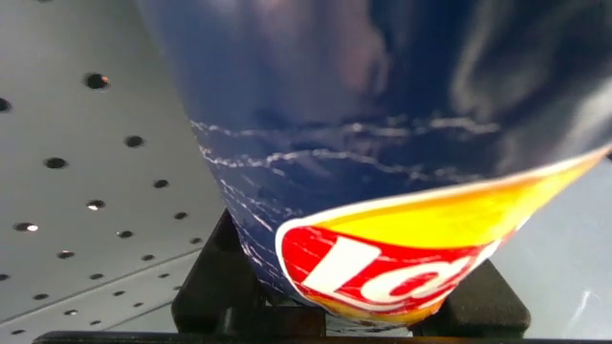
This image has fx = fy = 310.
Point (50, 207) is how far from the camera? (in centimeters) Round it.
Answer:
11 cm
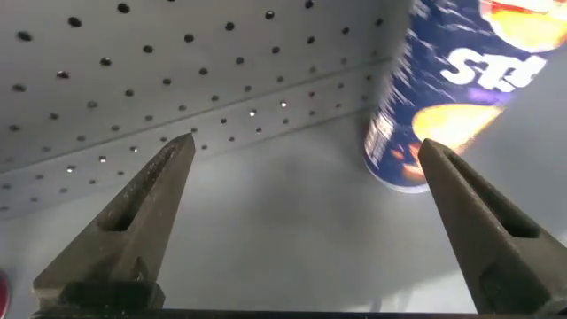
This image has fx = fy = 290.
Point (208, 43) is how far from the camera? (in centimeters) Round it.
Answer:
17 cm
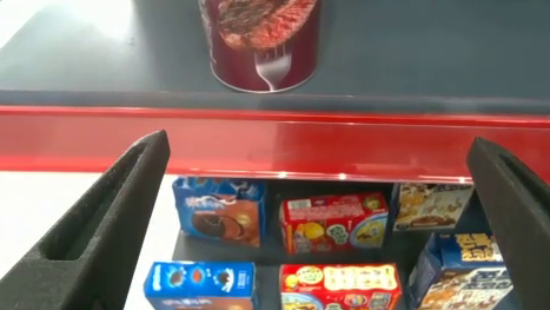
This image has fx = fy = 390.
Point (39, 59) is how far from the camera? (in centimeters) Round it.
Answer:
25 cm
